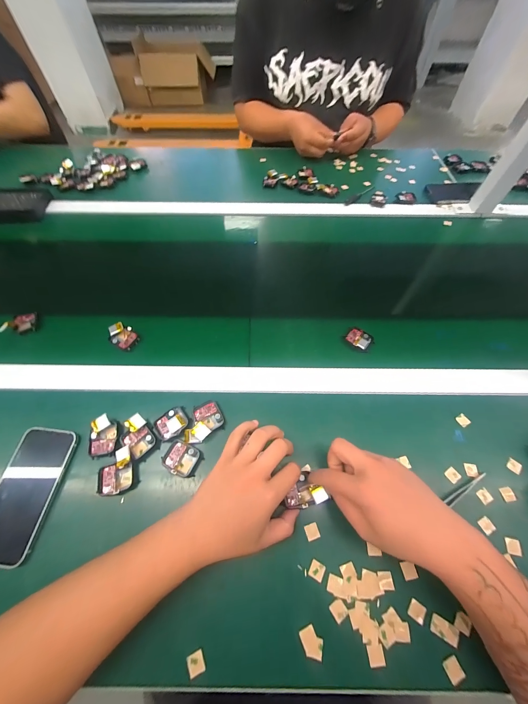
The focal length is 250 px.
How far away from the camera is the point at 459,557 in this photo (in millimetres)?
223

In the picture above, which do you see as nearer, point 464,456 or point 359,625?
point 359,625

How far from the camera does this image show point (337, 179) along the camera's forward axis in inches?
26.42

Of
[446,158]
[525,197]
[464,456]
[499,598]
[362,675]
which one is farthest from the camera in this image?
[446,158]

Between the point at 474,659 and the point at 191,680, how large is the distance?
0.920 feet

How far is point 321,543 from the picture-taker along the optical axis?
0.298m

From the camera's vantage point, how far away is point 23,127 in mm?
767

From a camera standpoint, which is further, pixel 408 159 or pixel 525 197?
pixel 408 159

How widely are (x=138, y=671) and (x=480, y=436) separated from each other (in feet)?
1.554

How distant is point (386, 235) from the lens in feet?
2.242

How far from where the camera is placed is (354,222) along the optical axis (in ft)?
2.195

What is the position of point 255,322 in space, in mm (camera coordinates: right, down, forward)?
(-15, -53, 451)

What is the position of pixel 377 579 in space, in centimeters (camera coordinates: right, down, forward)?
(12.6, 25.3, 28.2)

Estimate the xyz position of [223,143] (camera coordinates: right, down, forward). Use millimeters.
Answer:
(-306, -1567, 1912)

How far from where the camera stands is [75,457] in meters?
0.344

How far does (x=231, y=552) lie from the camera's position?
0.255m

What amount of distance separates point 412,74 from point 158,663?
1403mm

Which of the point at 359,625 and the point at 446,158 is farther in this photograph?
the point at 446,158

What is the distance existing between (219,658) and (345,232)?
2.658ft

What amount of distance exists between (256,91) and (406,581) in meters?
1.172

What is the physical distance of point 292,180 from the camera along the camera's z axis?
66.0cm

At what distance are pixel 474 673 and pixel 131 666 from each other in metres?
0.331

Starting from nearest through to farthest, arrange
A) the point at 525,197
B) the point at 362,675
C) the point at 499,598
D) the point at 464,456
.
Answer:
the point at 499,598 → the point at 362,675 → the point at 464,456 → the point at 525,197
